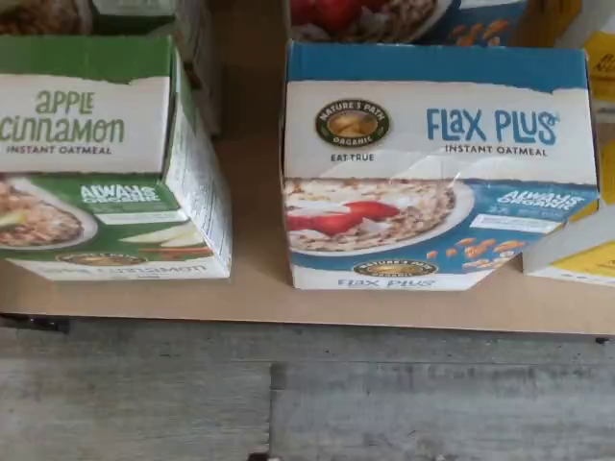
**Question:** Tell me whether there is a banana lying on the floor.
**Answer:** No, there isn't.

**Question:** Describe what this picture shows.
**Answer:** Boxes of instant oatmeal sit on a tan shelf above a grey, wood-look floor.

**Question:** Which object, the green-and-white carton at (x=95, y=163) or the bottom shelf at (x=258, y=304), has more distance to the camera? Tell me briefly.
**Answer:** Looks like the bottom shelf.

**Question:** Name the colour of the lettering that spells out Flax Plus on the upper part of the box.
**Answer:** Blue

